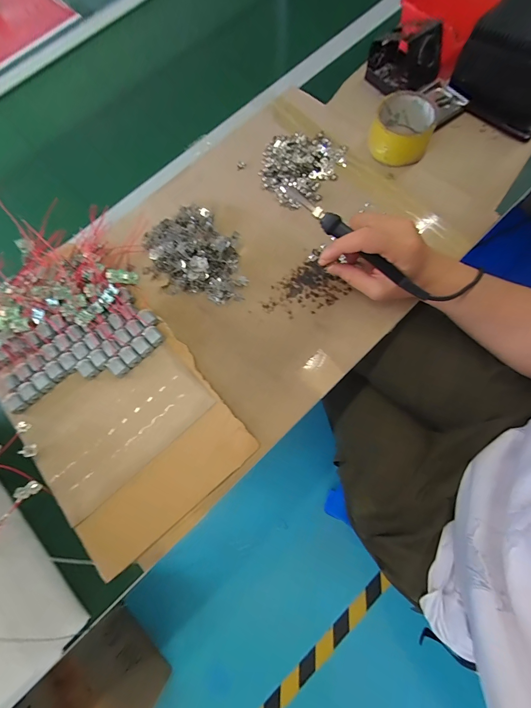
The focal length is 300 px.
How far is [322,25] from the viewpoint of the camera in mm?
930

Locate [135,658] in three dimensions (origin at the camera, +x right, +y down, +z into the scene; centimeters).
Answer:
(-37.8, 88.4, 86.4)

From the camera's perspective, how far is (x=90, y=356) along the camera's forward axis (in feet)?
1.25

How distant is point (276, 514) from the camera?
104.5 cm

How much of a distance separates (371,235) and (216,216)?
0.24 metres

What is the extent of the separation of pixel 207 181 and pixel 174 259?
0.14m

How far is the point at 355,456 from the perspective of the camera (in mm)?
505

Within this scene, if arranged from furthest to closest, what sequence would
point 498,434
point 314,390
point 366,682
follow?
point 366,682
point 498,434
point 314,390

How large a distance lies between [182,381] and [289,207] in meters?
0.30

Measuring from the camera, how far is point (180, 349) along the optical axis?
15.40 inches

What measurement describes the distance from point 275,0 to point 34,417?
1.21m

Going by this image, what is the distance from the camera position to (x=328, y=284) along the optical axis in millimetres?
408

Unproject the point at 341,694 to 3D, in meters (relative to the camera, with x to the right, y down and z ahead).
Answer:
(0.215, 0.963, 0.843)

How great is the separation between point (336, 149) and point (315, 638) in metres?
1.29

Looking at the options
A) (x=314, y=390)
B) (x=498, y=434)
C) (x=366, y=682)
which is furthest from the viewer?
(x=366, y=682)

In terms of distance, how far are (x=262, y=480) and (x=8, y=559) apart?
821 millimetres

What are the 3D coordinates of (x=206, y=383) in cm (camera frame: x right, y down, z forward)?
(-7.5, 3.8, 37.6)

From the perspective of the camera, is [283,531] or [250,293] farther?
[283,531]

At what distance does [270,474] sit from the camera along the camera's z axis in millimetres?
1040

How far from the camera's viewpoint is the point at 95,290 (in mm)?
396

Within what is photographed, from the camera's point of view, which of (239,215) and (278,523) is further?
(278,523)

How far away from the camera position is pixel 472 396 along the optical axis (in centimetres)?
42.9

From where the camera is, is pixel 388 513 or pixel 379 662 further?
pixel 379 662
